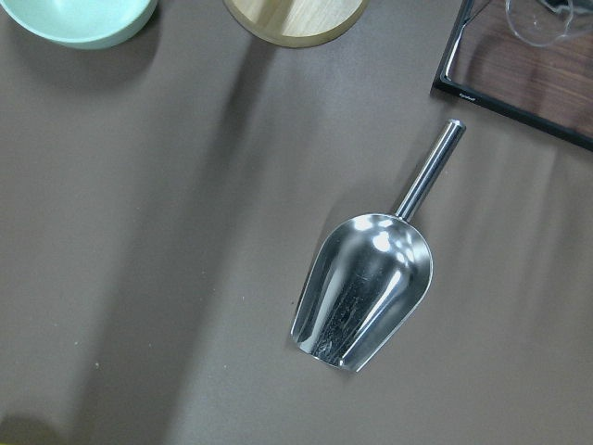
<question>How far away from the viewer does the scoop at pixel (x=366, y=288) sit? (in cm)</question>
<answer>37.7 centimeters.</answer>
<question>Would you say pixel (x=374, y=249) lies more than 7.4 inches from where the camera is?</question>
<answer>Yes.</answer>
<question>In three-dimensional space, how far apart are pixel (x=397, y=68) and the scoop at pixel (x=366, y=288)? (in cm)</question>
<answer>21.2 centimeters.</answer>
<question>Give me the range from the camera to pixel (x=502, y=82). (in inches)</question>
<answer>16.1 inches.</answer>
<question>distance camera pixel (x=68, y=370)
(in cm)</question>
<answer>38.0 centimeters.</answer>
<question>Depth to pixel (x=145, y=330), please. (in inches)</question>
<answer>15.2 inches.</answer>
